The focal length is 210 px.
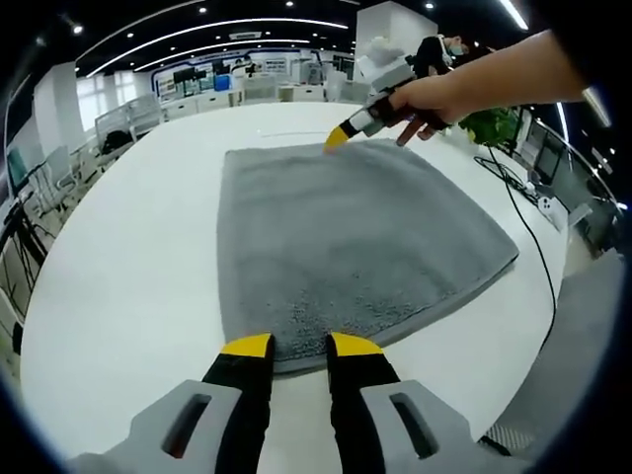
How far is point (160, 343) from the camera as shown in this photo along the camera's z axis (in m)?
0.112

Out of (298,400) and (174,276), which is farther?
(174,276)

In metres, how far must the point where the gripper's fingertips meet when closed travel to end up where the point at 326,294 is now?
0.033

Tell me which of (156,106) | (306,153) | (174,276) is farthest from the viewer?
(156,106)

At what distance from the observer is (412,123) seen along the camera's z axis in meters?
0.248

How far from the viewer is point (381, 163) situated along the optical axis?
329mm

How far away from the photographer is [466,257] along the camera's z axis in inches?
7.28

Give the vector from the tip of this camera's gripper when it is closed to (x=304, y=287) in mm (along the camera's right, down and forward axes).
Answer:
(-2, -15, 31)

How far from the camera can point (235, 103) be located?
210.2 cm

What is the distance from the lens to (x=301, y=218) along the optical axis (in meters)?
0.213

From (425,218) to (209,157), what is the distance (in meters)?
0.371

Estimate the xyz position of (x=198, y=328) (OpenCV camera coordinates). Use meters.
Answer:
(-0.080, 0.064, 0.126)

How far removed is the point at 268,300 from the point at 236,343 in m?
0.054

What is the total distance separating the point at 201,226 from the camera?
0.663ft

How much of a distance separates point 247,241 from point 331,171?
0.570 ft

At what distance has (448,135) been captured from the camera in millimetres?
709

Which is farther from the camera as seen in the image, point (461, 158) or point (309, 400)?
point (461, 158)

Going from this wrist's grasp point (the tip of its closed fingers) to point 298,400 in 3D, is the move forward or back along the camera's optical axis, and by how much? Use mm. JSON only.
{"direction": "back", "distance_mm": 26}

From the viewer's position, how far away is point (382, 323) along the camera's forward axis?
0.136 metres

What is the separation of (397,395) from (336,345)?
0.044 meters

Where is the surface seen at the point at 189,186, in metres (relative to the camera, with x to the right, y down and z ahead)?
(-0.177, -0.079, 0.263)

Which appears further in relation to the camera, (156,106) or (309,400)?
(156,106)

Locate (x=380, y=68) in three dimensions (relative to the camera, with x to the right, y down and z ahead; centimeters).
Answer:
(9.1, -22.0, 19.0)

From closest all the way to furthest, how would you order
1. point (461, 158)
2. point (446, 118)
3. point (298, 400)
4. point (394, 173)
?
1. point (298, 400)
2. point (446, 118)
3. point (394, 173)
4. point (461, 158)

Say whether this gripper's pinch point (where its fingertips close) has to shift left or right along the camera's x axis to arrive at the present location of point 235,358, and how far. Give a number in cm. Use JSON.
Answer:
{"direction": "left", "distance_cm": 3.1}

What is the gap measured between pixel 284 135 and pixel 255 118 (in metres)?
0.270

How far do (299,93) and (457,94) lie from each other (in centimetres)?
272.4
